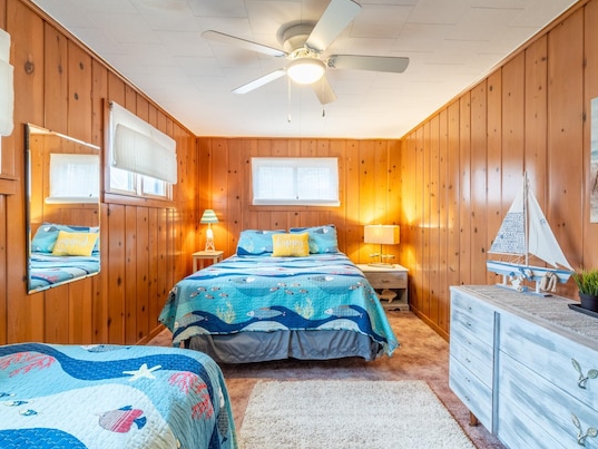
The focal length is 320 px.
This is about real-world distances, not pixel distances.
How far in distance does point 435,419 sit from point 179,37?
9.06 feet

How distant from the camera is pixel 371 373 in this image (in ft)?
7.83

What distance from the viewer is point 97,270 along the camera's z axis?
2378 mm

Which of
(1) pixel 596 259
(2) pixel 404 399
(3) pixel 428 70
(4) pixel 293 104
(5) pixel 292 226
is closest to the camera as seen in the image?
(1) pixel 596 259

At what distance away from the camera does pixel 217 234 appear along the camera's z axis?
15.2 feet

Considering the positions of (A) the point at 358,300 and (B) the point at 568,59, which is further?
(A) the point at 358,300

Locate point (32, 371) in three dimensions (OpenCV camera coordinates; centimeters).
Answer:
(-83, 46, 106)

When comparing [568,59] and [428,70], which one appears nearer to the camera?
[568,59]

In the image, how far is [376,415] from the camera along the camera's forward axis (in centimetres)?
187

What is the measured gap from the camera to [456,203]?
2.85 metres

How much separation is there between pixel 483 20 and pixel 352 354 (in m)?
2.38

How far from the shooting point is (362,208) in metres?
4.53

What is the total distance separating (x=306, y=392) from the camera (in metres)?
2.14

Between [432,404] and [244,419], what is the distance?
1.15 meters

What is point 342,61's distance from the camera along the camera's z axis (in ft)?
6.33

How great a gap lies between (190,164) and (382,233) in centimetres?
270

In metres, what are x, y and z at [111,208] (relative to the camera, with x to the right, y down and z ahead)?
(-1.46, -0.12, 2.63)

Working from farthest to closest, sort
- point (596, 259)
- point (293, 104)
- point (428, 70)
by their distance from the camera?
point (293, 104), point (428, 70), point (596, 259)

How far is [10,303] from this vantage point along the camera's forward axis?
171cm

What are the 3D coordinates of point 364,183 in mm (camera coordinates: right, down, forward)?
(950, -589, 4525)

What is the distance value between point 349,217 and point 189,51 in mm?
2931

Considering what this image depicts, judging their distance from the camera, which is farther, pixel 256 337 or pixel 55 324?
pixel 256 337

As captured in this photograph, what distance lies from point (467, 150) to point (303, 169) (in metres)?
2.32
